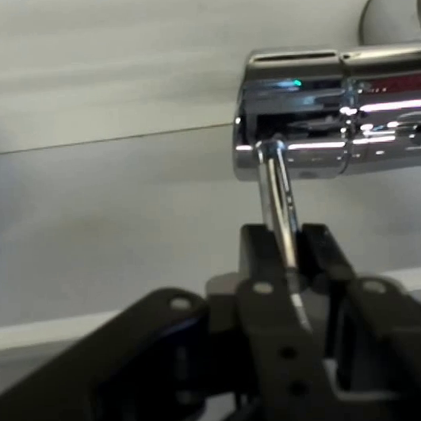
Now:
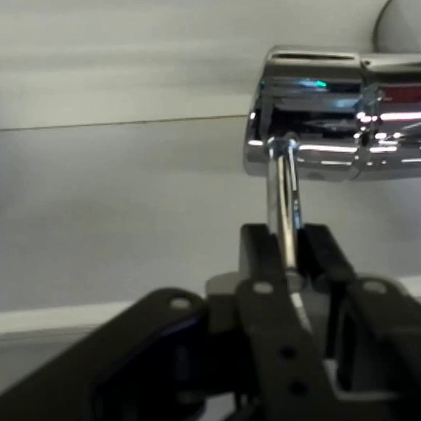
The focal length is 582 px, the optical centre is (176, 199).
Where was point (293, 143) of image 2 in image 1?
[281, 144]
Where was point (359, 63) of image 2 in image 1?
[338, 59]
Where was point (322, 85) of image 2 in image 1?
[297, 84]
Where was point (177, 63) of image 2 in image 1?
[167, 76]
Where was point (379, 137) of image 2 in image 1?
[363, 129]
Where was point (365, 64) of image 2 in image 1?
[343, 59]
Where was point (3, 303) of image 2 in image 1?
[6, 318]
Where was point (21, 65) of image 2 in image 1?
[16, 88]
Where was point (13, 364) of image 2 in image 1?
[18, 377]
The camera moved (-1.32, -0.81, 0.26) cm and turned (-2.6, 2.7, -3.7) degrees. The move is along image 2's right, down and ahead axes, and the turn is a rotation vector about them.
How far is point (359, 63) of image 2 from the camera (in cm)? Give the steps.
In image 1: (338, 59)
Lens distortion: small
Corrected for the turn = (338, 59) rotated by (2.6, -2.7, 3.7) degrees = (320, 43)
Disparity in x = 320 - 359 = -39 px
Pixels from centre = 320 - 176 = 144 px
Depth = (focal length · move right - pixels from centre · move ahead) / disparity = (582 · (-1.32) - 144 · 0.26) / (-39) = (-768.24 - 37.44) / (-39) = -805.68 / (-39) = 20.7 cm
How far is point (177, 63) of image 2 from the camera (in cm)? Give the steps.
In image 1: (167, 76)
Lens distortion: small
Corrected for the turn = (167, 76) rotated by (2.6, -2.7, 3.7) degrees = (148, 47)
Disparity in x = 148 - 177 = -29 px
Pixels from centre = 148 - 176 = -28 px
Depth = (focal length · move right - pixels from centre · move ahead) / disparity = (582 · (-1.32) - (-28) · 0.26) / (-29) = (-768.24 - (-7.28)) / (-29) = -760.96 / (-29) = 26.2 cm
